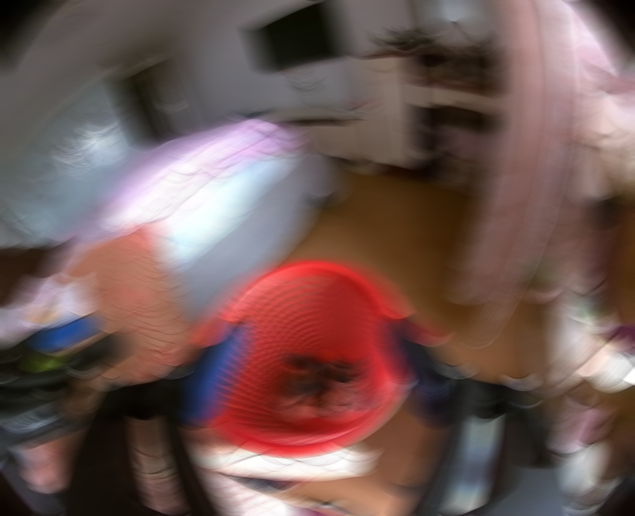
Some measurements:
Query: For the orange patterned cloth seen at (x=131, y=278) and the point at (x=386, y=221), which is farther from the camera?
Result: the point at (x=386, y=221)
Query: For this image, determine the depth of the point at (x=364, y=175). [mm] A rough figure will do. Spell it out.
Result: one thousand five hundred thirty-seven millimetres
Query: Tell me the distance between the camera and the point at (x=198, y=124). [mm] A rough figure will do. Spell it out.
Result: three thousand three hundred five millimetres
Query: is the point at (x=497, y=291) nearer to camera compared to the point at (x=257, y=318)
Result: no
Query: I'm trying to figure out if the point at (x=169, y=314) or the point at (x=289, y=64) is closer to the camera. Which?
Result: the point at (x=169, y=314)
